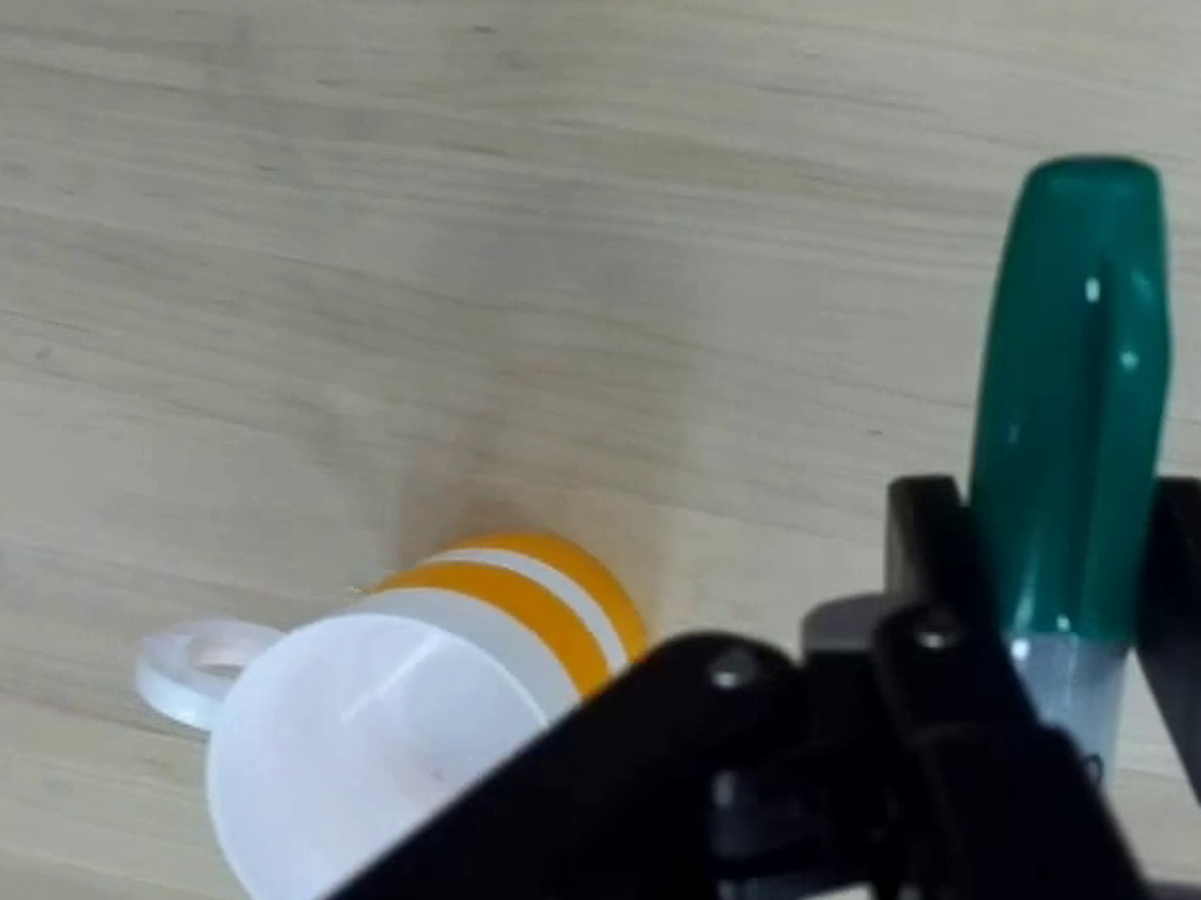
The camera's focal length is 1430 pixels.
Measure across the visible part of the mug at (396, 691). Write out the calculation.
True size ≈ 9.9 cm
Endpoints: (206, 788), (617, 580)
Apparent size = √((617 - 206)² + (788 - 580)²) = 461 px
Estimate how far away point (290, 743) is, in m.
0.276
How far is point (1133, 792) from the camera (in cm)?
33.9
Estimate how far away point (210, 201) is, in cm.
34.2
